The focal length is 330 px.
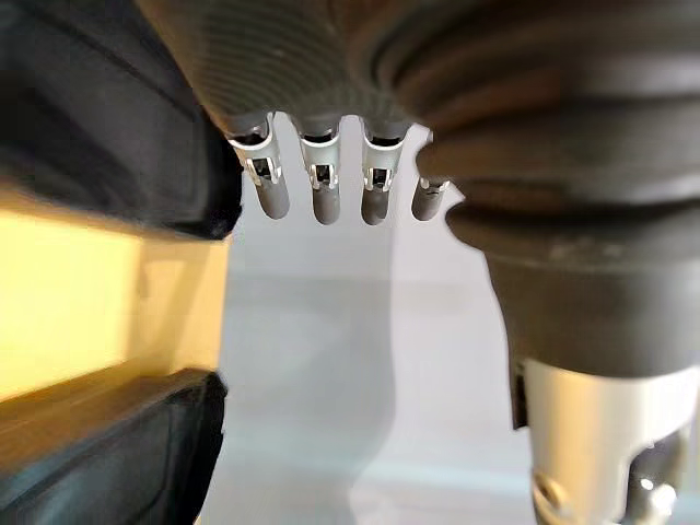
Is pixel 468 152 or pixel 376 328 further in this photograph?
pixel 376 328

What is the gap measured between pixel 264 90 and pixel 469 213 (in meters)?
0.06

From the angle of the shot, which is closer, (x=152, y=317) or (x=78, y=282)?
(x=78, y=282)

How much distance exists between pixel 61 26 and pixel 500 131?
7.81 inches

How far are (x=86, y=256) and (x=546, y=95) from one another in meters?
0.21

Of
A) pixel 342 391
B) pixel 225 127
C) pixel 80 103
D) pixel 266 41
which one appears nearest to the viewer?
pixel 266 41

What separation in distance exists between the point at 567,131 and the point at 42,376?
217mm

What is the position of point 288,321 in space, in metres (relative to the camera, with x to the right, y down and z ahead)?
(-0.145, 0.099, 0.681)

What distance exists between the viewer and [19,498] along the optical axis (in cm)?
11.9

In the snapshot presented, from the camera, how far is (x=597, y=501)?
61mm

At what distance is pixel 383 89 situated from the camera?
0.08m

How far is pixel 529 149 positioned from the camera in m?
0.05

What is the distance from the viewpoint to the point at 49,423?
147 millimetres

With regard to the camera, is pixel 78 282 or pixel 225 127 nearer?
pixel 225 127

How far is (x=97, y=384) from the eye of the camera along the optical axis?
191 mm

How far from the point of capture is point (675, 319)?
0.05 m

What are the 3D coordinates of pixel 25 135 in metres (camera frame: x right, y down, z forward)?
(-0.138, -0.057, 0.136)

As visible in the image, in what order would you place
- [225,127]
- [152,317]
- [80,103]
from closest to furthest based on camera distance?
1. [225,127]
2. [80,103]
3. [152,317]

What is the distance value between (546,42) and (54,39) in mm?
199

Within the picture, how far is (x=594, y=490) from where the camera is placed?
0.06 meters

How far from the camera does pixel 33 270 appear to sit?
0.473ft

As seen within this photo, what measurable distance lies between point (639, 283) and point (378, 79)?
6.3cm

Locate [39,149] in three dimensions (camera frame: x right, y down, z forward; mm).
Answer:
(-136, -53, 141)
